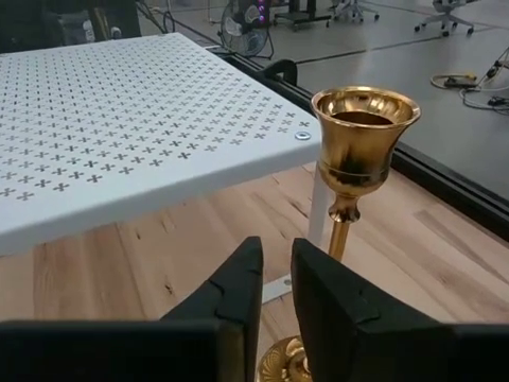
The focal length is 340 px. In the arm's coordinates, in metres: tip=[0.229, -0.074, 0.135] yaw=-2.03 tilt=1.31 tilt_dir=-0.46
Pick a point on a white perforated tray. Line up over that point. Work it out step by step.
White perforated tray: pixel (106, 128)
Going straight down, the gripper lands at: (274, 285)
Offset right in the image ≈ -0.097 m
Offset up in the image ≈ 0.120 m
Image right, in the arm's axes = (cos(yaw), sin(yaw)) = (cos(-2.03), sin(-2.03)) = (-0.443, -0.896)
Image up, in the arm's axes = (-sin(yaw), cos(yaw)) = (0.896, -0.443)
Move = offset right · image right + offset up · image up = -0.097 · (-0.443, -0.896) + 0.120 · (0.896, -0.443) = (0.150, 0.034) m
Target = tip + move = (0.229, -0.074) + (0.150, 0.034) = (0.379, -0.040) m
Length of the move = √(0.150² + 0.034²) = 0.154 m
Lined up before moving (within 0.02 m)? 0.154 ≥ 0.02, so no
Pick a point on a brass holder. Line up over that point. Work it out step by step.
Brass holder: pixel (365, 115)
Going straight down, the gripper lands at: (274, 285)
Offset right in the image ≈ 0.029 m
Offset up in the image ≈ 0.027 m
Image right, in the arm's axes = (cos(yaw), sin(yaw)) = (cos(-2.03), sin(-2.03)) = (-0.443, -0.896)
Image up, in the arm's axes = (-sin(yaw), cos(yaw)) = (0.896, -0.443)
Move = offset right · image right + offset up · image up = 0.029 · (-0.443, -0.896) + 0.027 · (0.896, -0.443) = (0.011, -0.038) m
Target = tip + move = (0.229, -0.074) + (0.011, -0.038) = (0.240, -0.112) m
Length of the move = √(0.011² + (-0.038)²) = 0.040 m
Lined up before moving (within 0.02 m)? 0.040 ≥ 0.02, so no
